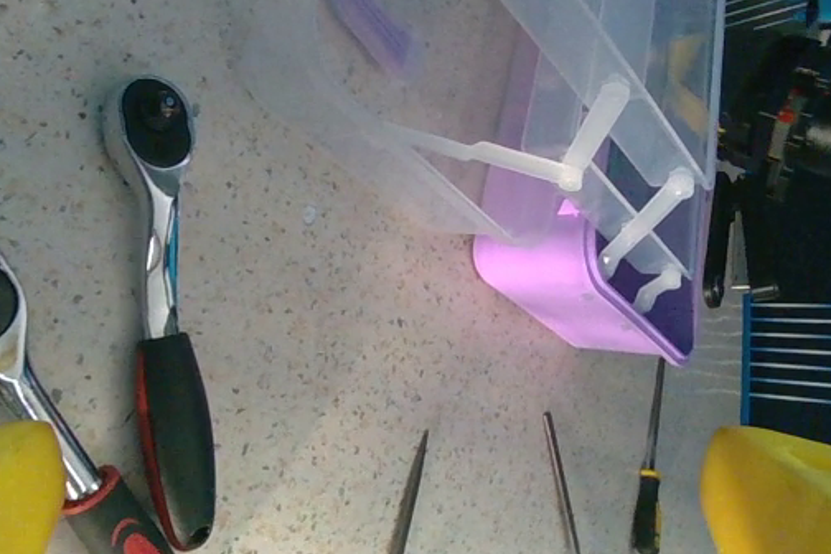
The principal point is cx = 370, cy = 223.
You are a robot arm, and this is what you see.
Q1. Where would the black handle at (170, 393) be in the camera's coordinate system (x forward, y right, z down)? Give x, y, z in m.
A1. (0.198, -0.062, 0.053)

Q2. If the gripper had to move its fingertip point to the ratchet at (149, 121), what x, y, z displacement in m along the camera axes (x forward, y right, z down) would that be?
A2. (0.106, -0.070, -0.066)

